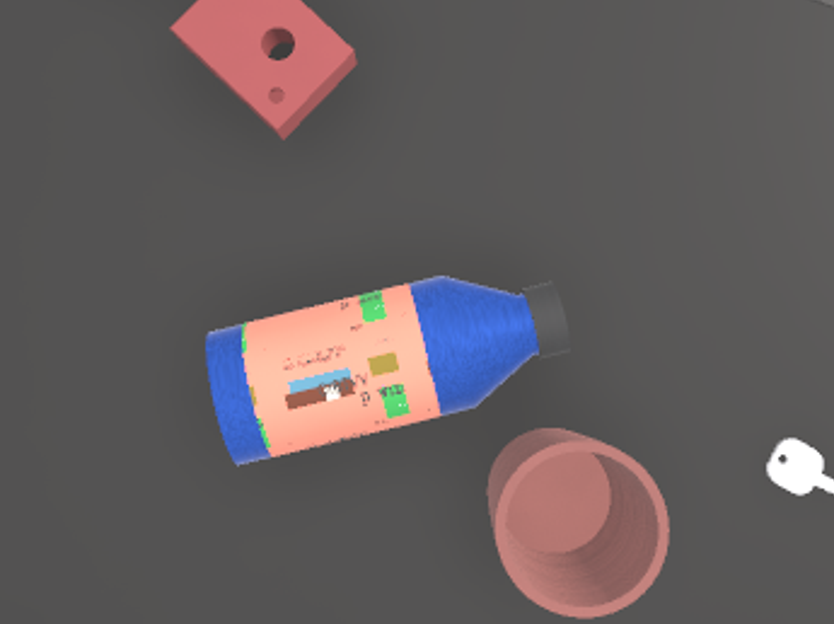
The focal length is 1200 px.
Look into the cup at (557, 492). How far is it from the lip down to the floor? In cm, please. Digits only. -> 8.5
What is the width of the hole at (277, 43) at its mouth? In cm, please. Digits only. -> 1.5
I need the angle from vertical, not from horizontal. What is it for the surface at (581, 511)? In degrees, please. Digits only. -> 90
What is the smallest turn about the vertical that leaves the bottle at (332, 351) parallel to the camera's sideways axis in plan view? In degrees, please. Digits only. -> 14
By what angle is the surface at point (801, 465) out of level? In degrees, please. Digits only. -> 0
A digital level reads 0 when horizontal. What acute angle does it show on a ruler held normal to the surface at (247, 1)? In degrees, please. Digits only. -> 90
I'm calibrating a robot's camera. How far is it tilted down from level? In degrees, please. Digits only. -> 89
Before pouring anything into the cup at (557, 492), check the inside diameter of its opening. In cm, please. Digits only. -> 5.5
